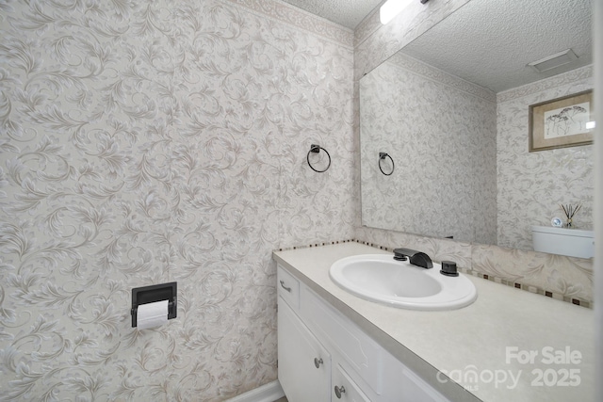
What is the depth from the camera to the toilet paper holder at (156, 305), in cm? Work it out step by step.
Edges: (154, 284), (154, 328)
True span across the view ≈ 19.1 cm
Span in pixels = 328 - 284 = 44 px
Focal length ≈ 230 px
Depth = focal length * true span / span in pixels = 230 * 19.1 / 44 = 99.8 cm
